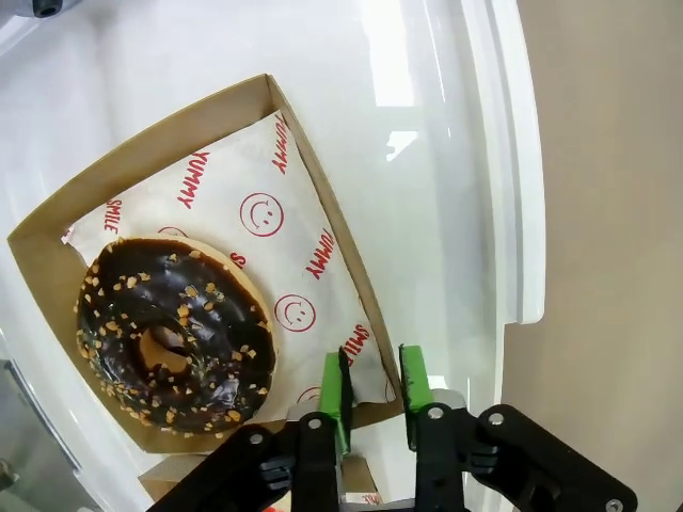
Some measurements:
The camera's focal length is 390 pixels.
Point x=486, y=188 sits 12.9 centimeters from the camera.
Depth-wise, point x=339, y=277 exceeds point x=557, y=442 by 6.8 centimeters.
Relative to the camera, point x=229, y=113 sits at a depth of 13.3 centimeters.
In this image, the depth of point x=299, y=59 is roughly 12.7 centimeters.
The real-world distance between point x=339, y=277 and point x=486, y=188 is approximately 6.5 centimeters.
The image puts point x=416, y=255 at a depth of 15.1 centimeters.
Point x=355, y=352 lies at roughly 15.9 centimeters from the camera.
